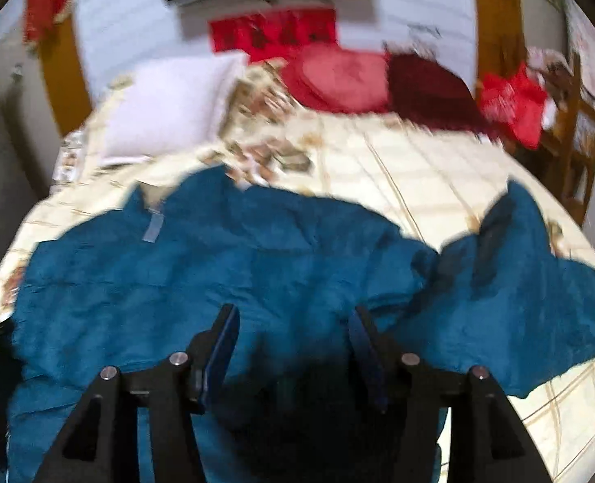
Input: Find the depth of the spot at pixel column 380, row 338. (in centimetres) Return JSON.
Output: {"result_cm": 8.5}
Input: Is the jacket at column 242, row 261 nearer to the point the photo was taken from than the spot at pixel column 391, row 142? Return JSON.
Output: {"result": true}
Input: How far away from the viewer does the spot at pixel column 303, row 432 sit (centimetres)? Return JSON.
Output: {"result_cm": 11.2}
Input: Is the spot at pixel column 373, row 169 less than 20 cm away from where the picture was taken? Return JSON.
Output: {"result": false}
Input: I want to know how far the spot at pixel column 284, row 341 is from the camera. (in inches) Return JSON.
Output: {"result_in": 5.8}
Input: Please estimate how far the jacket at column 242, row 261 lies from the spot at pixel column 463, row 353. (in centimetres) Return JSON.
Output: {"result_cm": 16.6}
